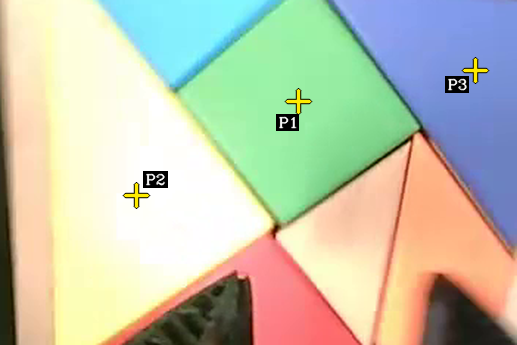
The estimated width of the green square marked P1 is 0.037m.
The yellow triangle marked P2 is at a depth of 0.153m.
